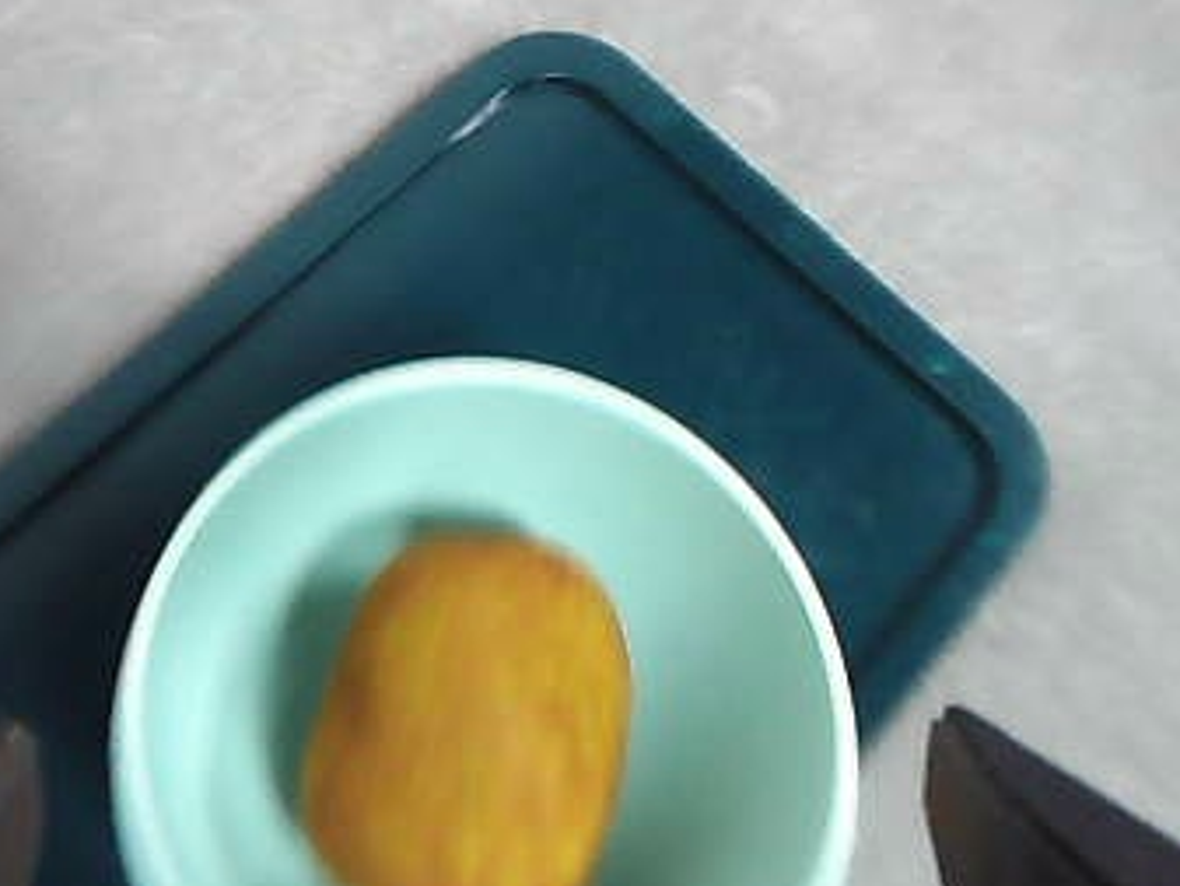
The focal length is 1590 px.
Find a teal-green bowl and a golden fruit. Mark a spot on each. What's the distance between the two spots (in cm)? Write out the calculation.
Teal-green bowl: pixel (726, 842), depth ≈ 28.0 cm
Golden fruit: pixel (467, 737), depth ≈ 26.6 cm
Difference across the image ≈ 5.0 cm
Depth difference = 28.0 - 26.6 = 1.4 cm
Total distance = √(difference across the image² + depth difference²) = √(5.0² + 1.4²) = 5.2 cm
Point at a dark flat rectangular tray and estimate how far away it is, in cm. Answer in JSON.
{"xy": [646, 236], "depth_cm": 36.4}
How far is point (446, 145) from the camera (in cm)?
36.3
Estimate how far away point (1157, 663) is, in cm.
35.0
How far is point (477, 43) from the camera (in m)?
0.379
